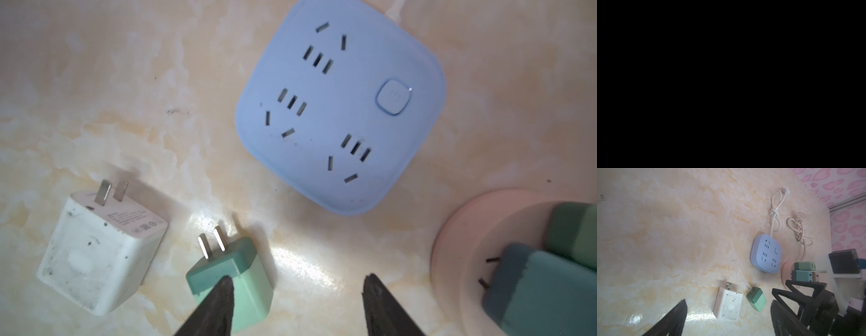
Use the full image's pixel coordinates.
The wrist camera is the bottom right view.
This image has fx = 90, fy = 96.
State the distance between the gripper fingertips and the white plug seen at x=728, y=306.
A. 5 inches B. 3 inches
Answer: A.
